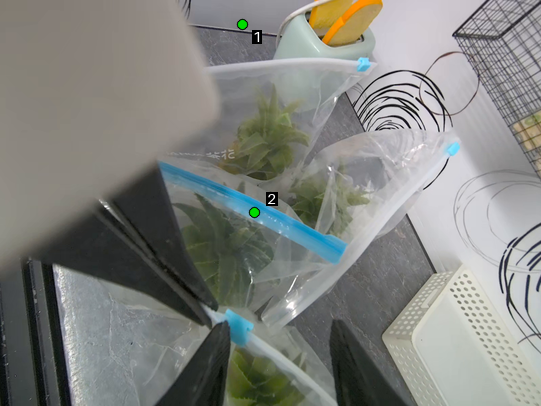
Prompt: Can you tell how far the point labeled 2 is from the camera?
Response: It's 15.0 centimeters away.

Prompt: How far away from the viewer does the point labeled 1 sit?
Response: Approximately 65.3 centimeters.

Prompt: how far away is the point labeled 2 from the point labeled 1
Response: Around 70.2 centimeters, point to point.

